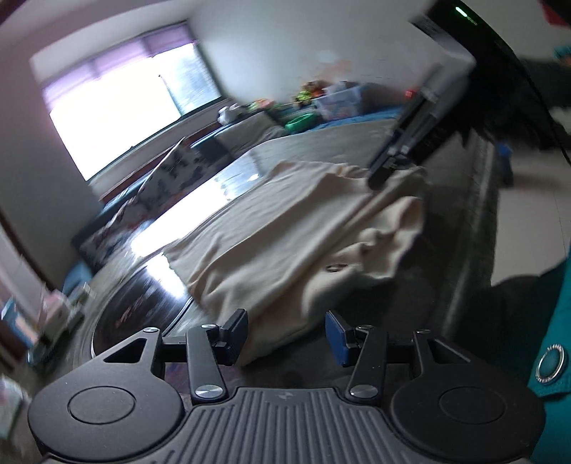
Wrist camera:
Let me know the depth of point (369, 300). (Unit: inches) 7.2 inches.
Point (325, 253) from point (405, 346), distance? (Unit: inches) 5.5 inches.
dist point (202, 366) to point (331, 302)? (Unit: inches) 4.5 inches.
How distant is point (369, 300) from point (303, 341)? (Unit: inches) 2.2 inches.
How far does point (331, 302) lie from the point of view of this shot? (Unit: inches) 6.8 inches.
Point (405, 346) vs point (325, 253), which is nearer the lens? Point (405, 346).
